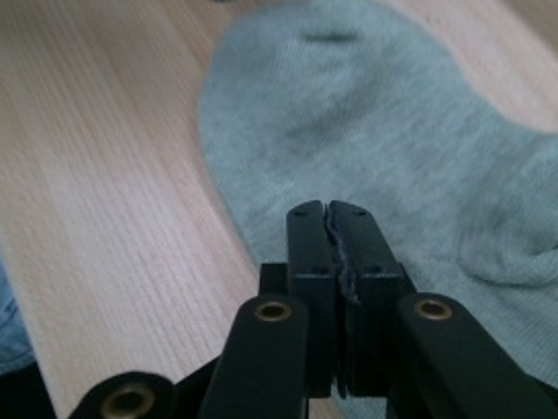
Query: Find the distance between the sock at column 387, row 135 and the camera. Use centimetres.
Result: 12.3 centimetres
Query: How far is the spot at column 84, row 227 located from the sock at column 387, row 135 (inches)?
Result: 3.7 inches
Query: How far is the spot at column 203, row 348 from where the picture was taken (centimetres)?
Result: 11.9 centimetres
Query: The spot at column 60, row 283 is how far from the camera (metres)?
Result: 0.131 metres
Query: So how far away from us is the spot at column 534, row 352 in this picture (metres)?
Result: 0.101 metres
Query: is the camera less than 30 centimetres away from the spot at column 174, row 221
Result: yes
